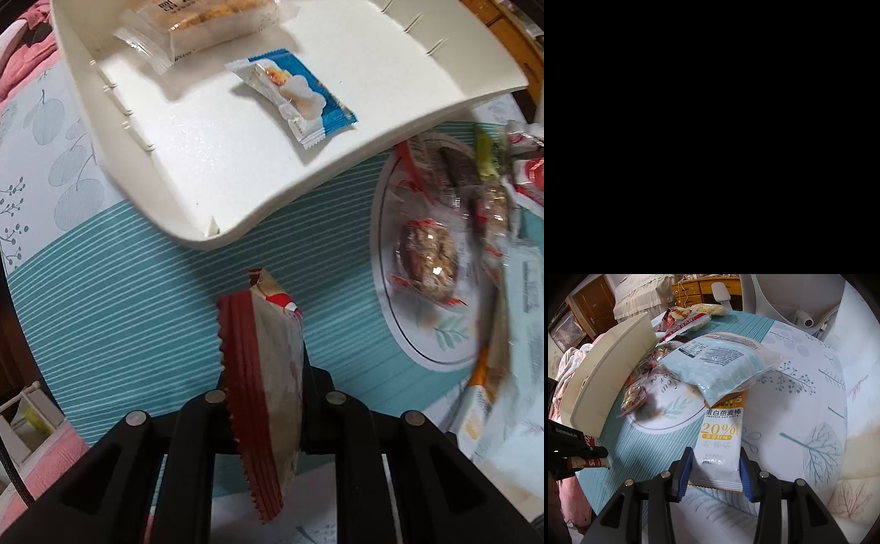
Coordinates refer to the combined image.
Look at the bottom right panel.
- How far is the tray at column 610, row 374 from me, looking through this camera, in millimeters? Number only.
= 172
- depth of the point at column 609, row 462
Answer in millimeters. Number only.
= 162
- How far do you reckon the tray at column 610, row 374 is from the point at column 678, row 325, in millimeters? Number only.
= 162
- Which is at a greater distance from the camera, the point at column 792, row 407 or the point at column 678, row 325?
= point at column 678, row 325
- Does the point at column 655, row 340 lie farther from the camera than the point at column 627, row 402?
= Yes
